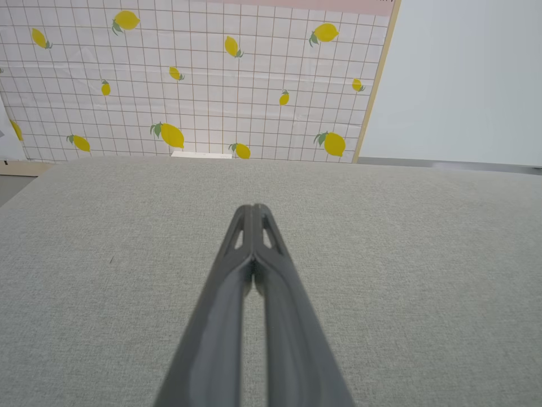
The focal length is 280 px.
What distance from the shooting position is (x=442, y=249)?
1.090 feet

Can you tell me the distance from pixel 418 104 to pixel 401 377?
1141 millimetres

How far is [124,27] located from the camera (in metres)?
0.736

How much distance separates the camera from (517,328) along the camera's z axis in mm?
262

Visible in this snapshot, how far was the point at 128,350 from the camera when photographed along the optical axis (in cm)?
20.6

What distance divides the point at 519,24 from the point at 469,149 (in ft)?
1.584

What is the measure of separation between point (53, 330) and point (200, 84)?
2.664ft

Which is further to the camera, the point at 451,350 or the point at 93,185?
the point at 93,185

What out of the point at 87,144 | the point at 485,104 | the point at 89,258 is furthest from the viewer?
the point at 485,104

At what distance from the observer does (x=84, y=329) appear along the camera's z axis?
213 millimetres

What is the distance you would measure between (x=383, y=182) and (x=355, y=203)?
0.091 m

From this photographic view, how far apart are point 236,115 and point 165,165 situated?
0.534m

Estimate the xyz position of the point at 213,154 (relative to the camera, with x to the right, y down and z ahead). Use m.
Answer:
(-0.214, -0.182, 0.997)

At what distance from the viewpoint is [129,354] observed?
0.204 meters

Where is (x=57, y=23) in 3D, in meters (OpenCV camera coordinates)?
(-0.624, -0.529, 0.705)

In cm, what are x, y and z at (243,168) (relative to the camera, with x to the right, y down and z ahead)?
(-4.7, -6.0, 45.8)

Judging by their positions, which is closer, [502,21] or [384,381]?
[384,381]

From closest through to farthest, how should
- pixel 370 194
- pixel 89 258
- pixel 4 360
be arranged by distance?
1. pixel 4 360
2. pixel 89 258
3. pixel 370 194

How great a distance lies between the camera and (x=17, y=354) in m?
0.190

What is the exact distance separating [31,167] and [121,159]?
836mm

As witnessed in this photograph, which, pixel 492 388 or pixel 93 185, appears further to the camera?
pixel 93 185

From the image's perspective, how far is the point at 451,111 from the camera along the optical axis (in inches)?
45.11

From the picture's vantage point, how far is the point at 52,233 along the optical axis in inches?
11.57
